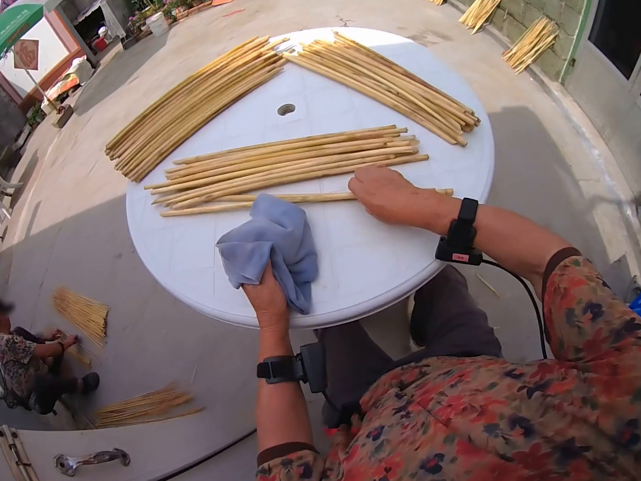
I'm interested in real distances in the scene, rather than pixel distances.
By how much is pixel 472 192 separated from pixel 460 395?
13.36 inches

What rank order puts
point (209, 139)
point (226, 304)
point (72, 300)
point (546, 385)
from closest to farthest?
point (546, 385) → point (226, 304) → point (209, 139) → point (72, 300)

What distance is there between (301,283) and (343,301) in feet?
0.227

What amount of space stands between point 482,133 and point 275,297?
0.501m

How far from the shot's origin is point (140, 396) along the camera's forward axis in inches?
41.04

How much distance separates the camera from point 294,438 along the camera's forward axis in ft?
0.928

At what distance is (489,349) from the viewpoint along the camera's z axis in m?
0.466

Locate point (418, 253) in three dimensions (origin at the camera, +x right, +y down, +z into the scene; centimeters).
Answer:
(15.3, 2.0, 41.7)

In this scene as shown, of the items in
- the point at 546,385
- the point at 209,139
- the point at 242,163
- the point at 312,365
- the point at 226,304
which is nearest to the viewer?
the point at 546,385

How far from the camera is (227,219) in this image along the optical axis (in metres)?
0.483

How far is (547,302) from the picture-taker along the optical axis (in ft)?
0.726

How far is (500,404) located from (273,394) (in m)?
0.264

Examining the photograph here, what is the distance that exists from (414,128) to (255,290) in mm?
417

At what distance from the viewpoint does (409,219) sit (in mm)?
369

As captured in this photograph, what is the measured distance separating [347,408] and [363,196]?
366mm

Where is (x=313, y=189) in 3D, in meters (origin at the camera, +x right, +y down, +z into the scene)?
(-0.012, -0.089, 0.484)

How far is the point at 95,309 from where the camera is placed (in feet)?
4.148

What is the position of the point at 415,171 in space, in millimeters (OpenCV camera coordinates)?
(168, -119, 460)

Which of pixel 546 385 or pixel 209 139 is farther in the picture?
pixel 209 139

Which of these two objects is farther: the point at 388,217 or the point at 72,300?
the point at 72,300

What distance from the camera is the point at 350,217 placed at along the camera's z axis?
0.456 meters

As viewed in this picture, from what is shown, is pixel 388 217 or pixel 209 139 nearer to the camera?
pixel 388 217

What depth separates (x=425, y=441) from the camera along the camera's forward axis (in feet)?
0.623
